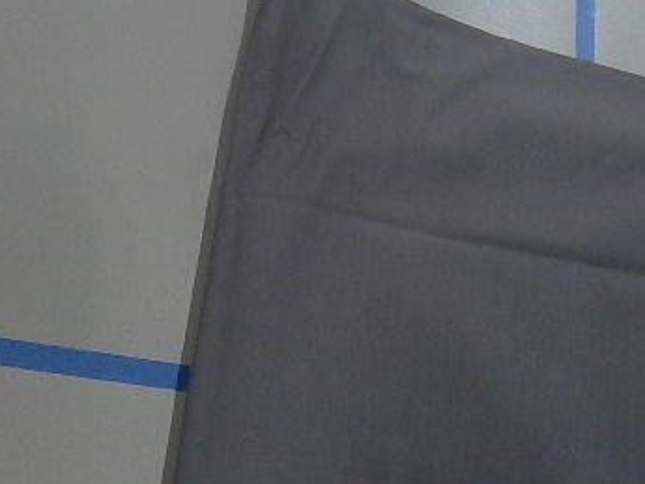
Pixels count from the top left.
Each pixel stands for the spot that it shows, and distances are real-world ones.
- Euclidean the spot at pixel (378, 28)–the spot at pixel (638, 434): 20.9 centimeters
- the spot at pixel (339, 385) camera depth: 34.1 centimeters
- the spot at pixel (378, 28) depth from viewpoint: 39.2 centimeters
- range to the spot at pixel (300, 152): 36.4 centimeters
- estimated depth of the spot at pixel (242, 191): 35.2 centimeters
